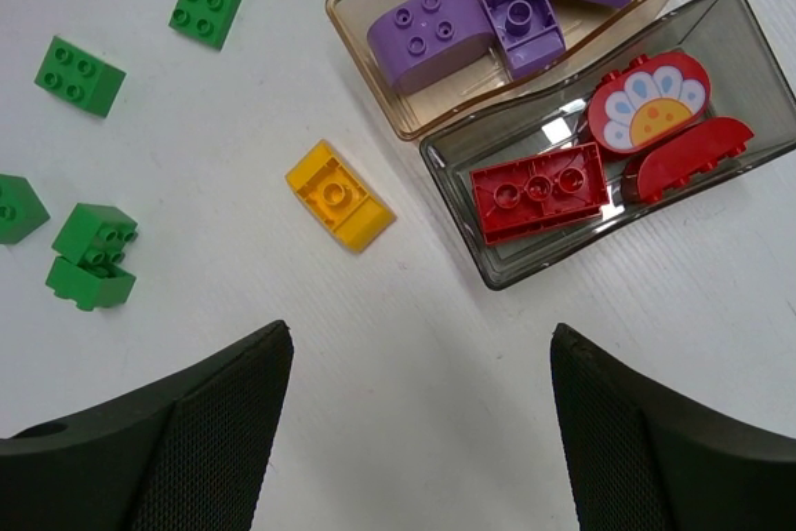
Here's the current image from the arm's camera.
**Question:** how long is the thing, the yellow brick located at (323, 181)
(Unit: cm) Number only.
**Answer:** 6.0

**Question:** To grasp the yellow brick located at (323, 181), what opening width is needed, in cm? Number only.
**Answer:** 3.3

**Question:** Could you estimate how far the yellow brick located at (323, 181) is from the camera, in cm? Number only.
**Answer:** 31.2

